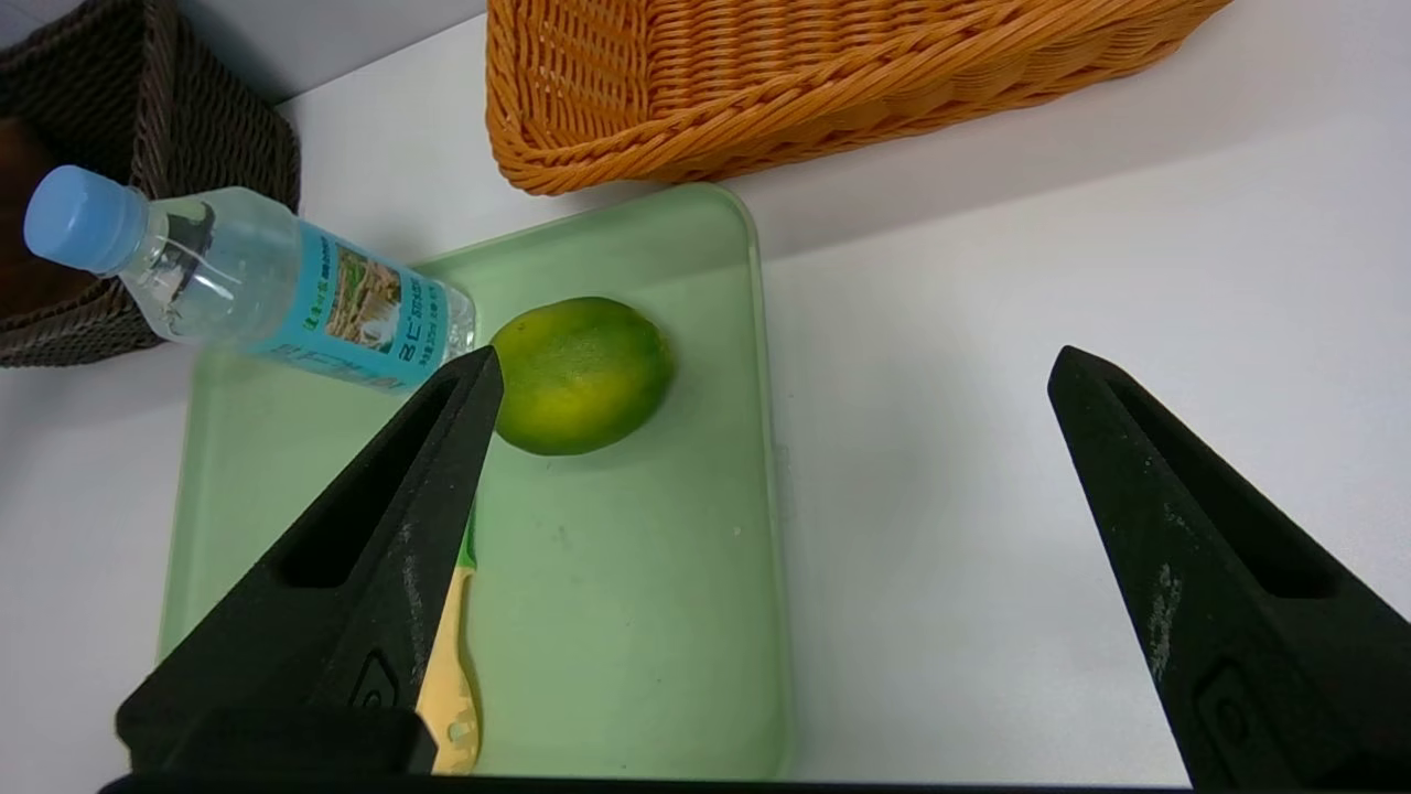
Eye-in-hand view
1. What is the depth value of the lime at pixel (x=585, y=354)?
285 millimetres
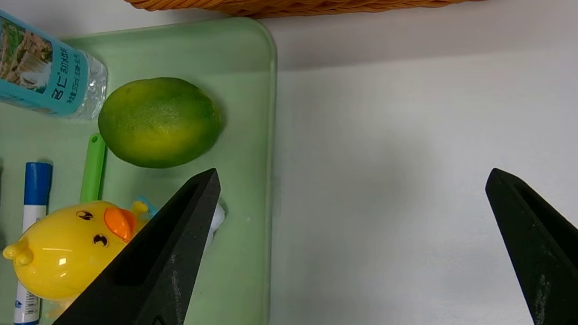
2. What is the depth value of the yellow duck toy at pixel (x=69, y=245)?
174 millimetres
